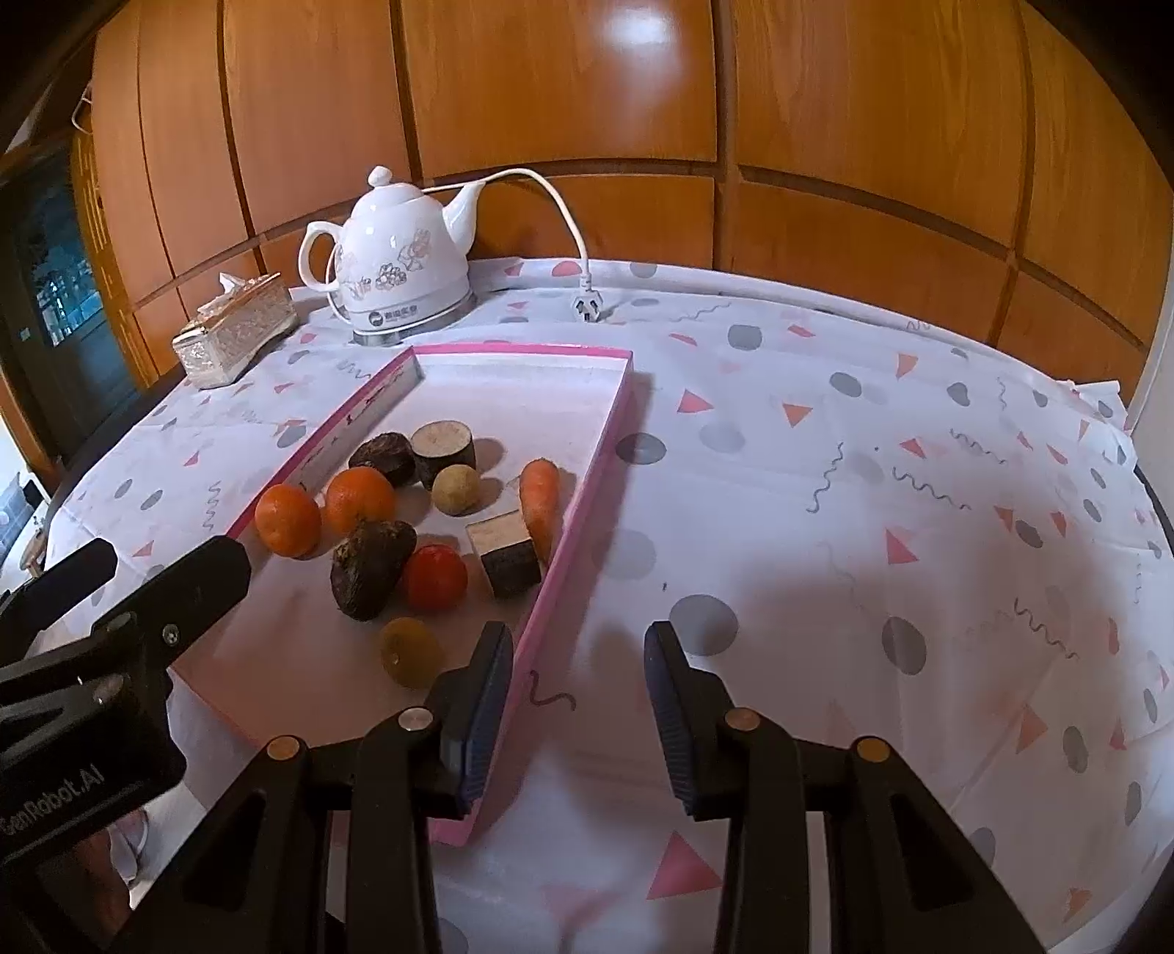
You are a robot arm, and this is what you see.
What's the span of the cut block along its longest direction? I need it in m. 0.036 m
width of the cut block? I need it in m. 0.024 m
